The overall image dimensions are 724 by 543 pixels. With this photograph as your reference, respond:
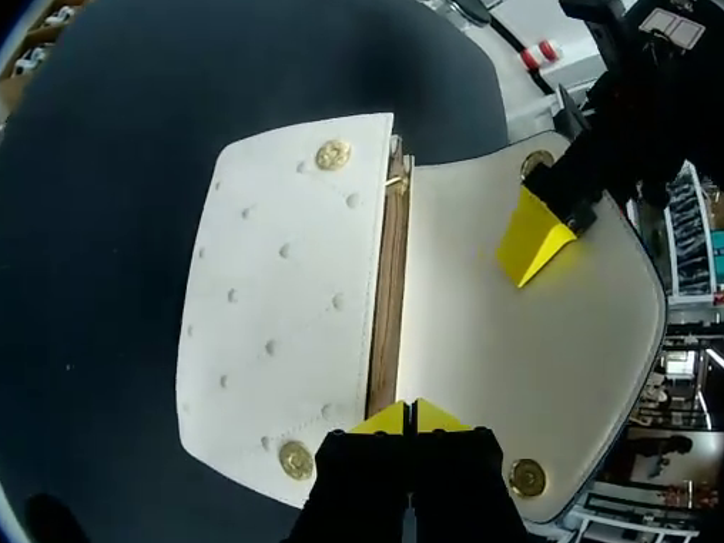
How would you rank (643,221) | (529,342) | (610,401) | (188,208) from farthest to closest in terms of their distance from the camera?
(643,221)
(188,208)
(529,342)
(610,401)

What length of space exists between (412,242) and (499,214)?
5.3 cm

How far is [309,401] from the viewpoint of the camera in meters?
0.129

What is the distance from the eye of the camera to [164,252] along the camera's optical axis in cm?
19.6

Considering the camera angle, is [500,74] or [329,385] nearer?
[329,385]

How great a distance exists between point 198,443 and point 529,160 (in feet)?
0.836

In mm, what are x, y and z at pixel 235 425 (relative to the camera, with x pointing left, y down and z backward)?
(74, 83, -143)

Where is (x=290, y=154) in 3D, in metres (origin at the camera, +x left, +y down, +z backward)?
(0.045, -0.070, -0.168)

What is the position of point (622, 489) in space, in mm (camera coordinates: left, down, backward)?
(-2243, 1971, -1372)

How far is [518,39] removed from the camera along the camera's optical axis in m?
2.297

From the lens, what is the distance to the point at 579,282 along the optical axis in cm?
10.1

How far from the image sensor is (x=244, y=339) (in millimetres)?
151

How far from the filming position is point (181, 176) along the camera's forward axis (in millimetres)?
206

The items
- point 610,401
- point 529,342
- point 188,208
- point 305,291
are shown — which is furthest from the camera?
point 188,208

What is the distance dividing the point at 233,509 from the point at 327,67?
45.1 centimetres

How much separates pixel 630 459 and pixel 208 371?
531.8 centimetres

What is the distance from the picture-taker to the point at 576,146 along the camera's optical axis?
9.3cm

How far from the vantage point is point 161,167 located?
196 millimetres

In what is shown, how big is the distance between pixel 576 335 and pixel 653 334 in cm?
3.4

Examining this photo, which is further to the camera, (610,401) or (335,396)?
(335,396)

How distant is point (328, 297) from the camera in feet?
0.451

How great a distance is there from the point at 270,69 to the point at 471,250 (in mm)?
270
